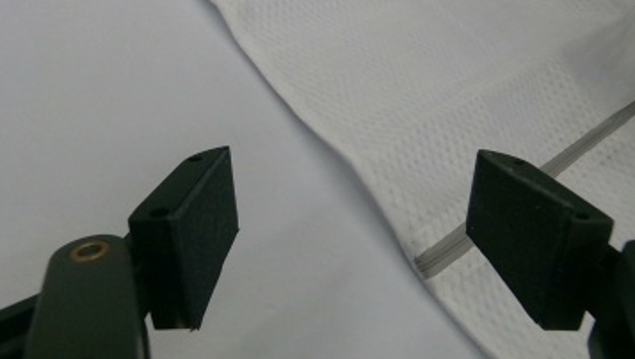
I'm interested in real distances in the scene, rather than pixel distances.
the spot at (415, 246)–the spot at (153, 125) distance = 16 cm.
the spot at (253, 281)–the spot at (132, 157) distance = 9 cm.
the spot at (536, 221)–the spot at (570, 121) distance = 26 cm.
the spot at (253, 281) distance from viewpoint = 18 cm.
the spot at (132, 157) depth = 20 cm.
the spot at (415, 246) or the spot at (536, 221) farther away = The spot at (415, 246).
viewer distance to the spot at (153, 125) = 21 cm.
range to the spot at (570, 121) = 29 cm.
